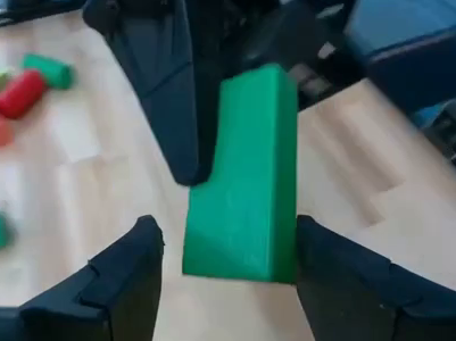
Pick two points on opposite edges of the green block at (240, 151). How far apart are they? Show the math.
Physical span ≈ 6.1 cm
Endpoints: (238, 279), (242, 74)
Span in pixels = √((242 − 238)² + (279 − 74)²) = 205 px
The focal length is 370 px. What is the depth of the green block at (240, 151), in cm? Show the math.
Depth = focal length × physical span ÷ span in pixels = 370 × 6.1 ÷ 205 = 11.0 cm
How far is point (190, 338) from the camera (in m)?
0.275
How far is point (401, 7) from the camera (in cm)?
192.9
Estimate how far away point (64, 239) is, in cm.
32.8
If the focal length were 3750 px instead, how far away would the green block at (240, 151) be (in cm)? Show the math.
Depth = focal length × physical span ÷ span in pixels = 3750 × 6.1 ÷ 205 = 111.6 cm
